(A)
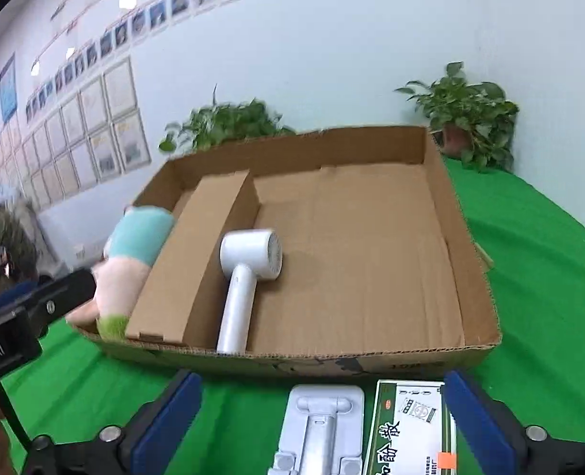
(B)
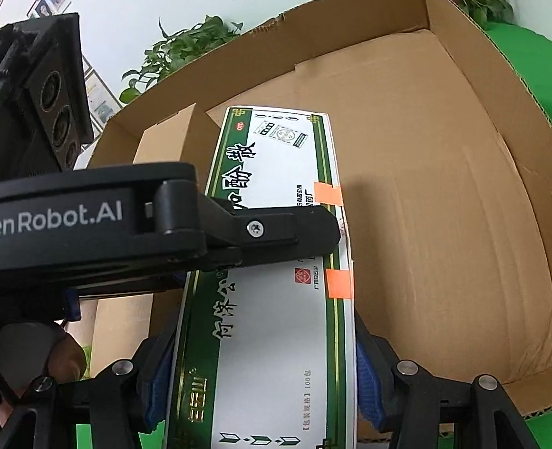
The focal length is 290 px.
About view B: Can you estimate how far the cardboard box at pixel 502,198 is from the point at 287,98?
0.230 metres

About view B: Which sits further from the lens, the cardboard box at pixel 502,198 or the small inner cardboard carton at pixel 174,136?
the small inner cardboard carton

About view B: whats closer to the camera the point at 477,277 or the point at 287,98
the point at 477,277

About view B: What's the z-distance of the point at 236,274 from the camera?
0.112 metres

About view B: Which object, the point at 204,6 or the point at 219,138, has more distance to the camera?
the point at 204,6

